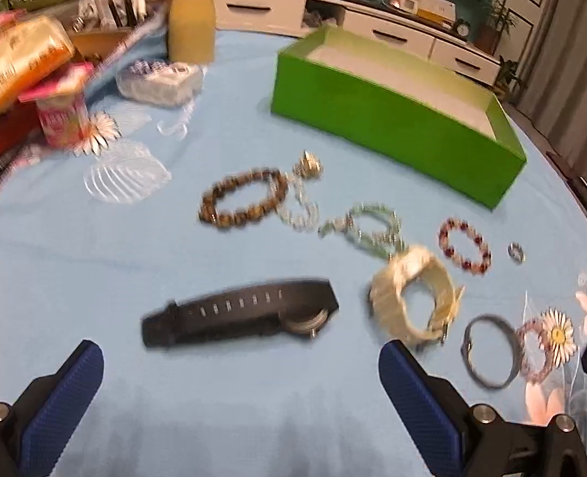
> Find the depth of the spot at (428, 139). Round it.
30 centimeters
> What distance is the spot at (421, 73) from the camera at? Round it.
44 centimeters
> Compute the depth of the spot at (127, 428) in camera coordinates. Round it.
13 centimeters
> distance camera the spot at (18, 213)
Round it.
20 centimeters
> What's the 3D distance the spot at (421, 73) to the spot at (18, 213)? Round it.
53 centimeters
